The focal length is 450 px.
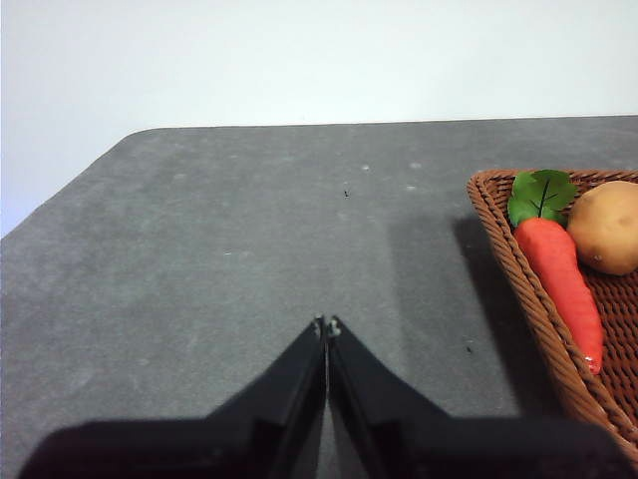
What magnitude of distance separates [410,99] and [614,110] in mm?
337

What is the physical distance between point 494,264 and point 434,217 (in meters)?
0.092

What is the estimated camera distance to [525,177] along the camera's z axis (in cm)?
35.7

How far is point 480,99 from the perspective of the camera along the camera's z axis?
0.719 m

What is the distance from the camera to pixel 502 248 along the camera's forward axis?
0.930 feet

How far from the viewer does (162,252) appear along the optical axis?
0.401 meters

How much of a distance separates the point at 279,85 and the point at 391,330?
51.1 cm

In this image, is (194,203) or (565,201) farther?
(194,203)

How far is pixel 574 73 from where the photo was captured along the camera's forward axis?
702 millimetres

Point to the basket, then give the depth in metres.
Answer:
(539,330), 0.221 metres

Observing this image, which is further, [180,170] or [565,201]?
[180,170]

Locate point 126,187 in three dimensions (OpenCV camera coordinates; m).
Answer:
(-0.235, -0.062, 0.534)

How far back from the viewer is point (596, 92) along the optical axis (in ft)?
2.365

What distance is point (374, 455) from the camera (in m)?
0.071

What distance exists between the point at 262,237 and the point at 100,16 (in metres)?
0.485

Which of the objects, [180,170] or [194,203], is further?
[180,170]

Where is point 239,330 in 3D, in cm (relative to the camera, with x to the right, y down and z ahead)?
(-6.0, 6.3, 31.2)

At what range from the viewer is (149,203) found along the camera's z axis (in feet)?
1.613
